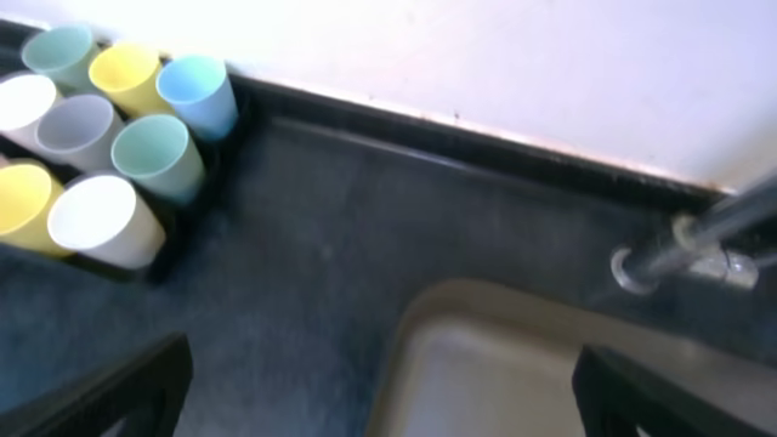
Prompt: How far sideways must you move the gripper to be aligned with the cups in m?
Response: left by 0.251

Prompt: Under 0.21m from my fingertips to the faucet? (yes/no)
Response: no

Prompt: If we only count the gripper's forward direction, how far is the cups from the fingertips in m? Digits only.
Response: 0.328

